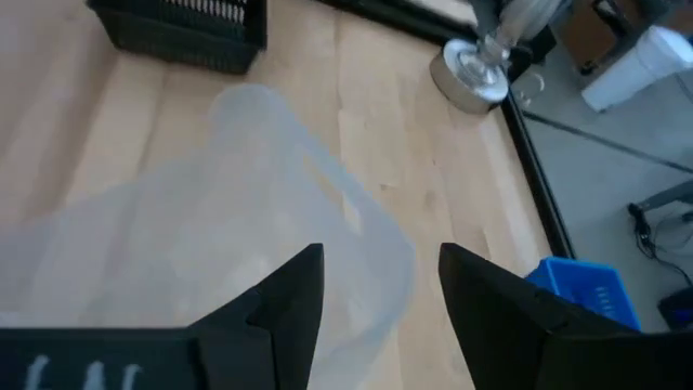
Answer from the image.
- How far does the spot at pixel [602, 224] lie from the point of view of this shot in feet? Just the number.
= 6.7
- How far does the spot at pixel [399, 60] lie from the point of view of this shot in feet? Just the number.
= 1.7
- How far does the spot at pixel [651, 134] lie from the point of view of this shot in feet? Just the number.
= 9.6
